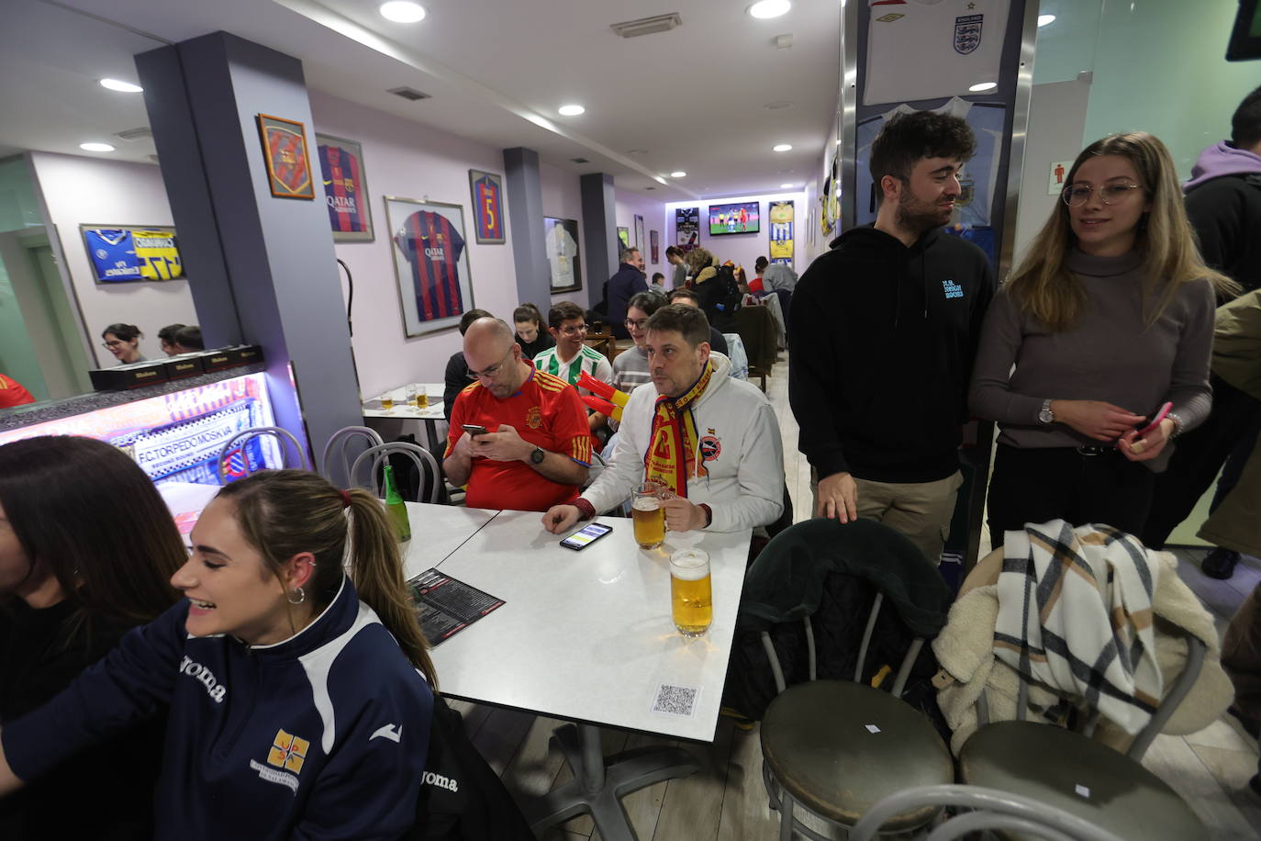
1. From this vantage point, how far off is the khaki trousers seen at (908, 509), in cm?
Depth: 178.6 centimetres.
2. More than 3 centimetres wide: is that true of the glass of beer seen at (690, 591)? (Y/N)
Y
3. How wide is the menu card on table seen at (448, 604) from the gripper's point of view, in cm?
About 20.9 centimetres, judging by the image.
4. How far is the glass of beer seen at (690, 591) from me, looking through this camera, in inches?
The depth is 53.7 inches.
